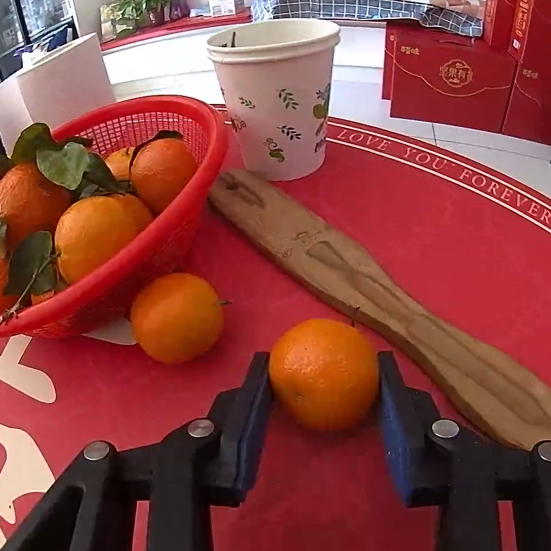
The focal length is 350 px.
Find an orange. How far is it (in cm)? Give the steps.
Location: (321, 363)
Endpoints: (268, 375), (377, 375)
Size in pixels = 377 - 268 = 109 px
True size ≈ 3.3 cm
Depth = focal length × true size / size in pixels = 350 × 3.3 / 109 = 10.6 cm
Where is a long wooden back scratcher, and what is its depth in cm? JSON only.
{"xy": [491, 389], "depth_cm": 11.1}
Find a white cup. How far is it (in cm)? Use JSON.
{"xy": [277, 70], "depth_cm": 14.1}
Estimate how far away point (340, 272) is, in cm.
14.5
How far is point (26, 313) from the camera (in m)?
0.084
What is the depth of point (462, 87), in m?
0.943
